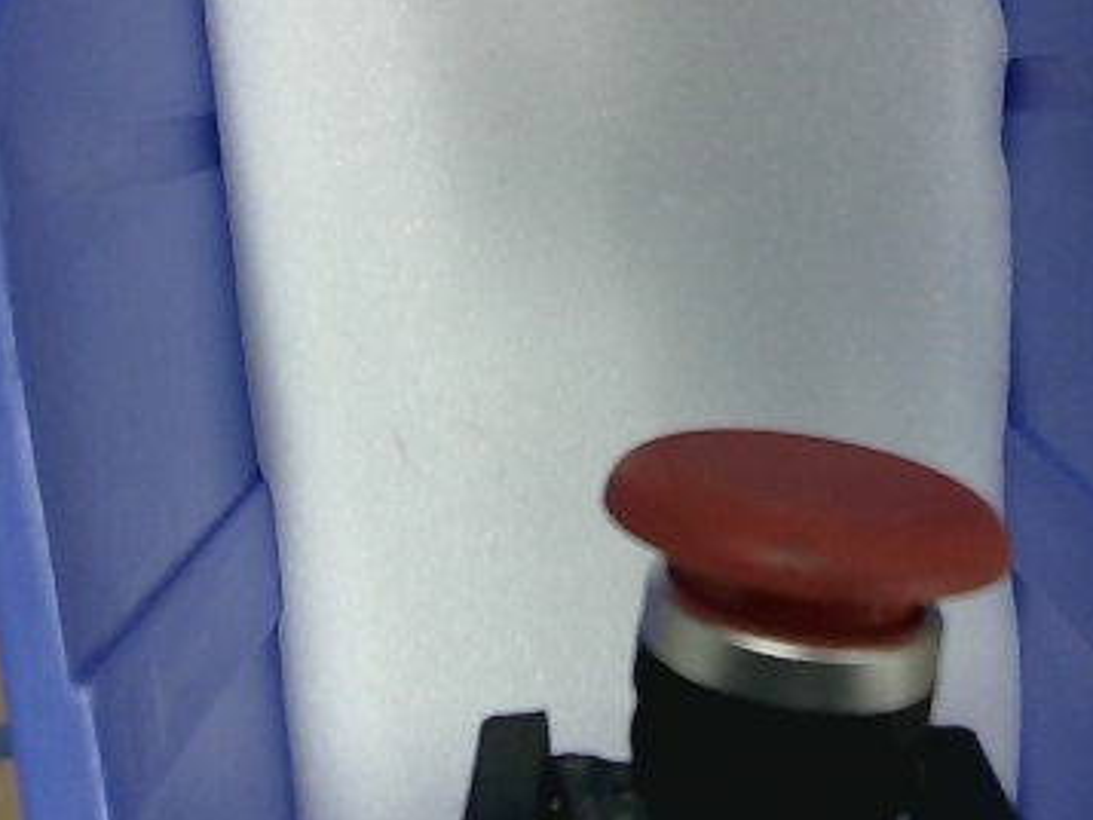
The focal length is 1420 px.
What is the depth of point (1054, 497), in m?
0.290
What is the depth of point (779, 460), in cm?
14.1
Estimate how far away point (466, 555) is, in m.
0.324
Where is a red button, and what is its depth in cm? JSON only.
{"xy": [809, 540], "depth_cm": 12.6}
